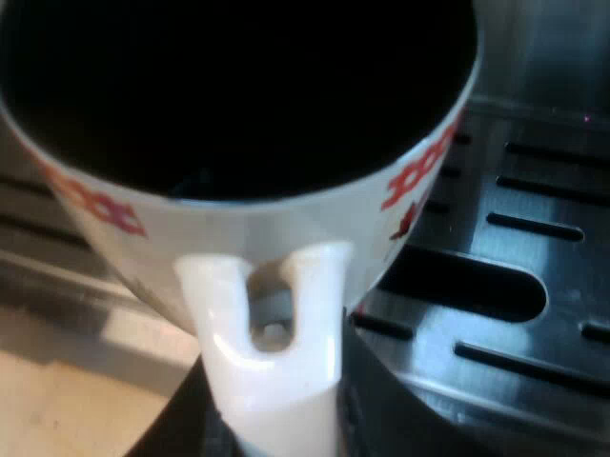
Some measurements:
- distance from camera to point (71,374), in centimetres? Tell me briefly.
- Looks like 24.9 cm.
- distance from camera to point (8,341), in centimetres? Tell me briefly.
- Looks like 25.9 cm.
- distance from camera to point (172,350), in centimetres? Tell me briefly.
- Looks like 23.4 cm.
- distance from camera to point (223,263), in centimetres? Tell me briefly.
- Looks like 8.9 cm.
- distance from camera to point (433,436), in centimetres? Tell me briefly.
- Looks like 6.8 cm.
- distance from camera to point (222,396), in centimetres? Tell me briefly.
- Looks like 8.2 cm.
